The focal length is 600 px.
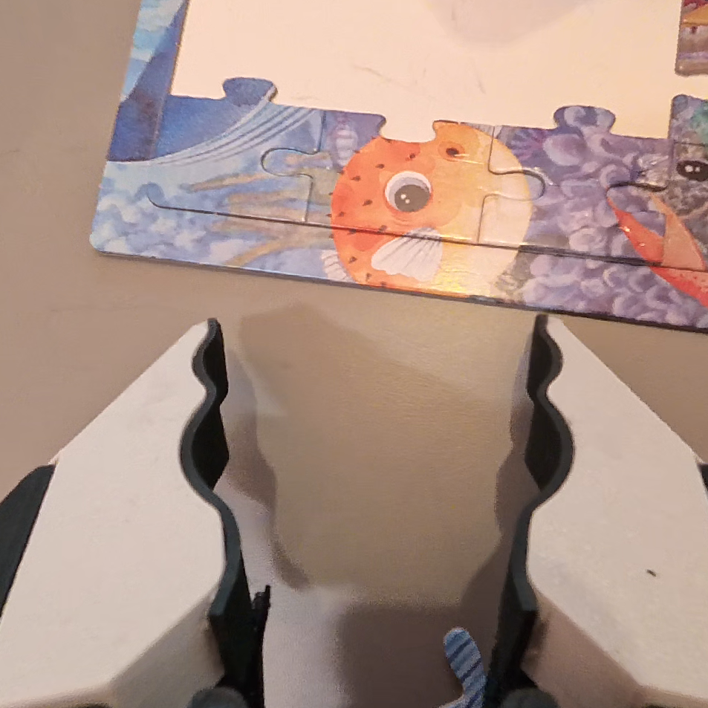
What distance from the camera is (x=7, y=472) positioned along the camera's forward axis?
0.546 ft

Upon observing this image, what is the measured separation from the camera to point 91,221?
178mm

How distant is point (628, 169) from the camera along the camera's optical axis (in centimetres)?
15.9

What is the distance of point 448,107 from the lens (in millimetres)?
169

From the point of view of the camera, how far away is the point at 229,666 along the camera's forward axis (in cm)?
7.4

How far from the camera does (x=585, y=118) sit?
163 millimetres

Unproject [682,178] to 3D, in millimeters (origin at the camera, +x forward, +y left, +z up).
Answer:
(157, -88, 46)

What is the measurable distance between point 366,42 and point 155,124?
0.214 feet

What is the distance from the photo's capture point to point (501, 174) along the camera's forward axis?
164mm

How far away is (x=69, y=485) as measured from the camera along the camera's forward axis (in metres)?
0.087

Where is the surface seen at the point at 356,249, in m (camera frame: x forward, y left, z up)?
(0.165, -0.002, 0.028)

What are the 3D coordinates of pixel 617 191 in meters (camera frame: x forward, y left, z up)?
(0.159, -0.071, 0.043)

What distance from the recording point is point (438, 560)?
148 mm
